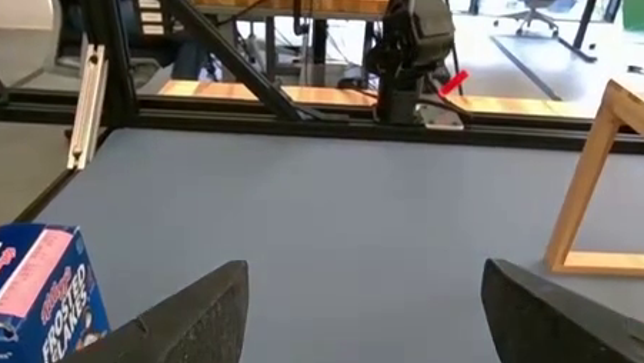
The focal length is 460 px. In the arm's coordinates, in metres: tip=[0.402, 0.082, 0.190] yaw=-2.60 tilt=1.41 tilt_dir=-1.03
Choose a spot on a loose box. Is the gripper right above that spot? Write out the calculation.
Loose box: at (14, 302)
Going straight down, the gripper lands: below the picture
Error right in the picture ~ -0.138 m
Error up in the picture ~ 0.057 m
Picture right, in the arm's axes = (cos(yaw), sin(yaw)) = (cos(-2.60), sin(-2.60)) = (-0.857, -0.516)
Picture up, in the arm's axes = (-sin(yaw), cos(yaw)) = (0.516, -0.857)
Move = error right * picture right + error up * picture up = -0.138 * (-0.857, -0.516) + 0.057 * (0.516, -0.857) = (0.148, 0.022) m
New position = tip + move = (0.402, 0.082) + (0.148, 0.022) = (0.550, 0.104) m
Distance to move = sqrt(0.148**2 + 0.022**2) = 0.150 m
Lined up (within 0.02 m)? 0.150 >= 0.02, so no
